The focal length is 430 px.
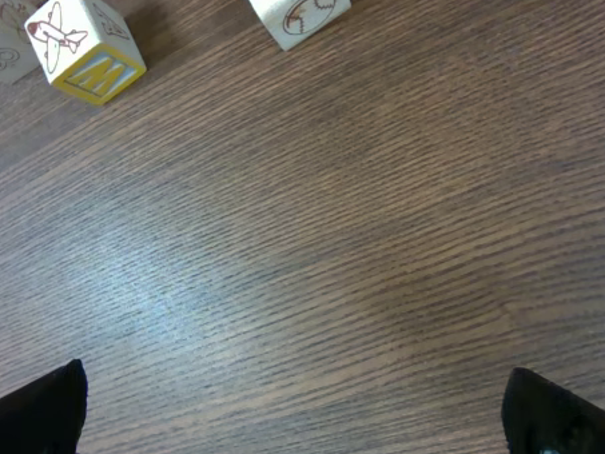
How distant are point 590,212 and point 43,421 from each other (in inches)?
6.33

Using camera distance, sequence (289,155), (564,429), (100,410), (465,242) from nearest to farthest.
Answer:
(564,429) < (465,242) < (289,155) < (100,410)

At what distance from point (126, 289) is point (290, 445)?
0.097 metres

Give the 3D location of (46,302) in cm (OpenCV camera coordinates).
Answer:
(-12.4, 3.6, 20.5)

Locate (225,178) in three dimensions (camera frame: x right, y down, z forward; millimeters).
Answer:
(-32, -20, 181)

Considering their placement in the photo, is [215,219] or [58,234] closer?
[215,219]

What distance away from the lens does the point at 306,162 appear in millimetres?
171

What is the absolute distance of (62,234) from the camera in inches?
8.06

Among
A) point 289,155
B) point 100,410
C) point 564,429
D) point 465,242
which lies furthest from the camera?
point 100,410

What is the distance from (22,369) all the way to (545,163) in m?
0.245

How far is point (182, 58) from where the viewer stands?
0.189 m

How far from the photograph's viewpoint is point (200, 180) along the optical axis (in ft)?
0.603

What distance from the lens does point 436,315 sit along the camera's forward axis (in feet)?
0.507

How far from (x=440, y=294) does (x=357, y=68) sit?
90 mm

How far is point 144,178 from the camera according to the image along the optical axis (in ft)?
0.631

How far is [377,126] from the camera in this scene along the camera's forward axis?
16.3 centimetres

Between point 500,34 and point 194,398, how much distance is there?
0.600 feet

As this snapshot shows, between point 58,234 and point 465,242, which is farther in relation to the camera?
point 58,234

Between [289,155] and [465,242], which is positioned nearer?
[465,242]

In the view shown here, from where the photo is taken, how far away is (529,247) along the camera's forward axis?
0.482 ft

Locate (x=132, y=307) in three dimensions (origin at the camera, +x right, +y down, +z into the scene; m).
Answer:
(-0.075, 0.036, 0.191)

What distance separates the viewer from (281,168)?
6.83 inches

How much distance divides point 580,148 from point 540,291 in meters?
0.049
